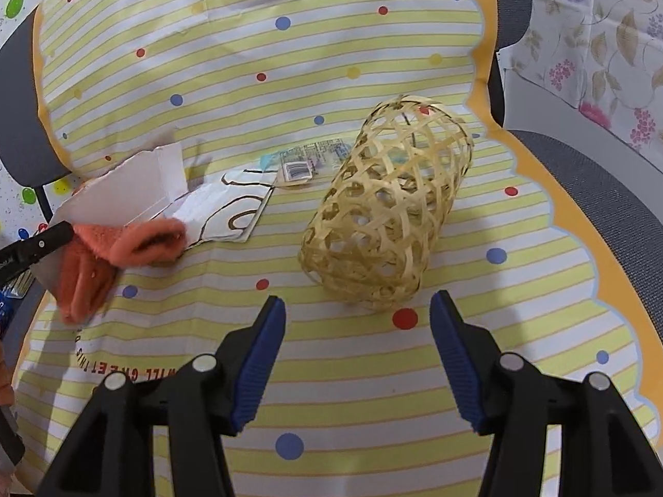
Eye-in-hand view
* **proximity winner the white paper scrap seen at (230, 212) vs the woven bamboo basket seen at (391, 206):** The woven bamboo basket.
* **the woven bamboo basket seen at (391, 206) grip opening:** 6.8 centimeters.
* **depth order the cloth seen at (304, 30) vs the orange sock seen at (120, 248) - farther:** The cloth.
